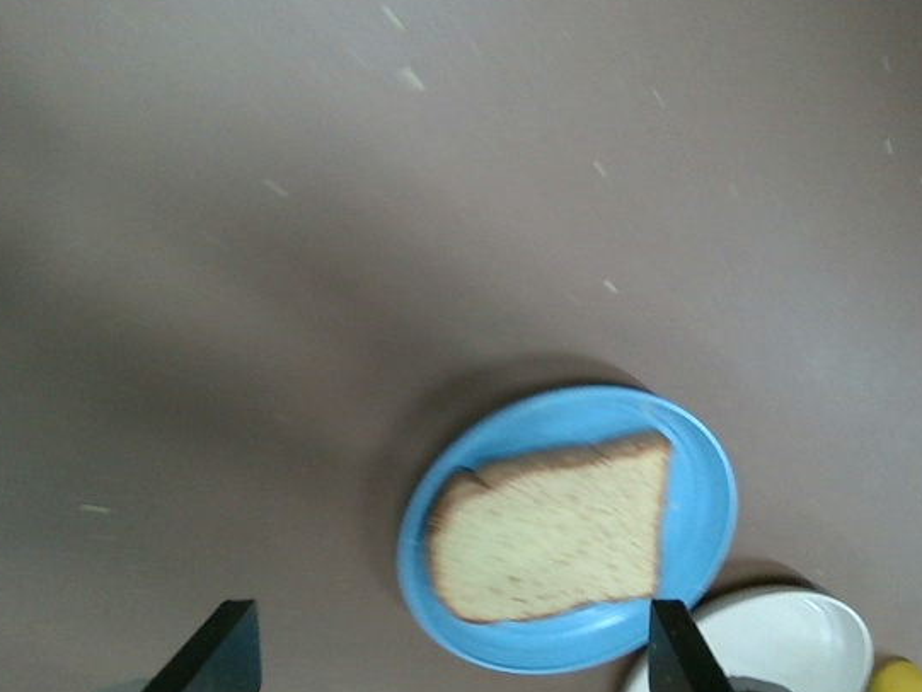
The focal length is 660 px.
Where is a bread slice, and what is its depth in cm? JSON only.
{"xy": [544, 534], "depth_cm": 37.4}
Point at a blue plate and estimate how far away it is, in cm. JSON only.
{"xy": [582, 638], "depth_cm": 42.7}
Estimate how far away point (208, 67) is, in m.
0.27
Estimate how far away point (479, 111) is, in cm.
30.0
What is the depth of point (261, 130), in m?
0.28
